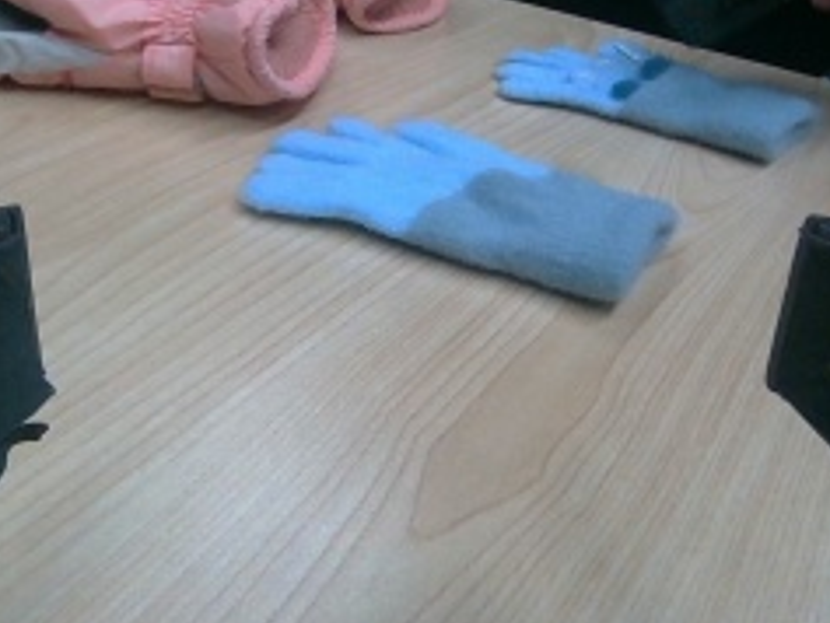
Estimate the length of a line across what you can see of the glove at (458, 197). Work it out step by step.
Physical span ≈ 13.4 cm
Edge pixels: (272, 147), (657, 251)
Apparent span = sqrt((657 - 272)^2 + (251 - 147)^2) = 399 px
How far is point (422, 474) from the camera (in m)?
0.16
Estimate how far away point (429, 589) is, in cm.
14.1
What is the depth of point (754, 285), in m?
0.23
